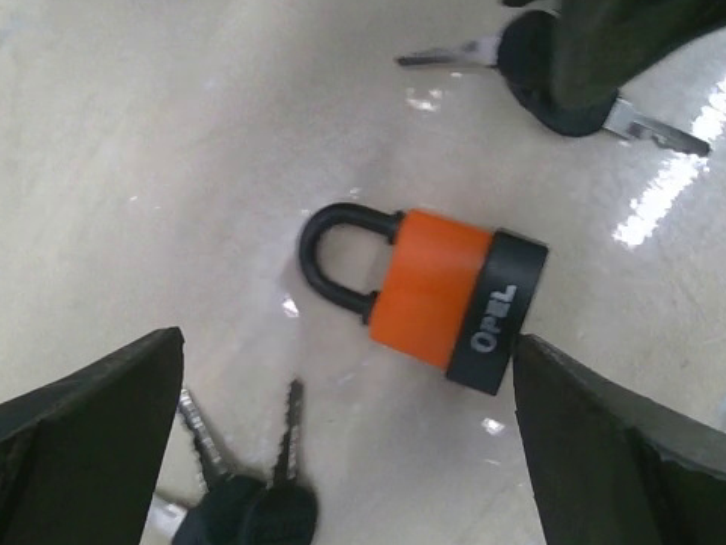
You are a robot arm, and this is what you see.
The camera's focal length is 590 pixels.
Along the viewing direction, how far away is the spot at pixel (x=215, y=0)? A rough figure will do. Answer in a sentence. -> Its depth is about 184 mm.
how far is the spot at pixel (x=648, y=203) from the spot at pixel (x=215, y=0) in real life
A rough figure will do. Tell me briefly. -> Roughly 147 mm.
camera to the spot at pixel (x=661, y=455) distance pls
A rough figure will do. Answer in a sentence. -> That's 77 mm.
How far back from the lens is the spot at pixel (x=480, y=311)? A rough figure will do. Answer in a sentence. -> The camera is 161 mm from the spot at pixel (x=480, y=311).
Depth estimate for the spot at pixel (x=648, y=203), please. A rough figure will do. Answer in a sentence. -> Its depth is about 169 mm.
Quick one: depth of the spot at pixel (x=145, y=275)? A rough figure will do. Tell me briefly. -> Looks like 205 mm.
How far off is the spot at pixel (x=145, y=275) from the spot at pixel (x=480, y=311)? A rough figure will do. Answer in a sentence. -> My estimate is 117 mm.
